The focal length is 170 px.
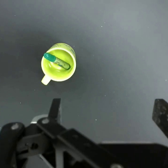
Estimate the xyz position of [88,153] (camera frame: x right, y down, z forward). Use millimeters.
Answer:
(2, 32, 79)

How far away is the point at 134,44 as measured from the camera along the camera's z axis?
0.510m

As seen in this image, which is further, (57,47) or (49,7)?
(49,7)

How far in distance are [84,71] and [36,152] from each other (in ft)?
1.408

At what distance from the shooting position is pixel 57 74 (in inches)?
18.31

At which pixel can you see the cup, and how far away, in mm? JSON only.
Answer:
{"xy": [45, 79], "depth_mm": 456}

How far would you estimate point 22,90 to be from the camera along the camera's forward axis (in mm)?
547

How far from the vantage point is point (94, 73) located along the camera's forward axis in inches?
21.17

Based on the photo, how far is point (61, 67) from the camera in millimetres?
474

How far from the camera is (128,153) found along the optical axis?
8.9 cm

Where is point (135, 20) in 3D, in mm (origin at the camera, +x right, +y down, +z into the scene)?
(144, -178, 486)

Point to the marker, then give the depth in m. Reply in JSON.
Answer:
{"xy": [58, 61], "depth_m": 0.439}

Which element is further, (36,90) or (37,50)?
(36,90)

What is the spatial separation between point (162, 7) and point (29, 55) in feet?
1.308

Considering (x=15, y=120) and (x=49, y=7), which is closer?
(x=49, y=7)

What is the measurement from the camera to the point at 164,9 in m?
0.479

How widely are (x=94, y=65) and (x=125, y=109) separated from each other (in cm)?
19.1

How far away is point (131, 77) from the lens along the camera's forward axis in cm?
54.8
